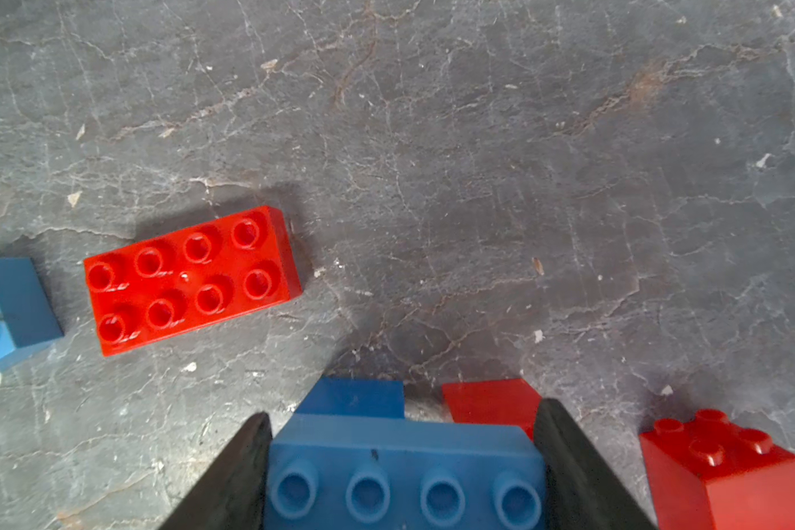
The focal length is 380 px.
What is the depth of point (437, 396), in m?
0.15
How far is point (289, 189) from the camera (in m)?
0.15
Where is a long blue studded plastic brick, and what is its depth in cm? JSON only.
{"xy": [392, 497], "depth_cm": 7.9}
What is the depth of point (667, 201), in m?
0.15
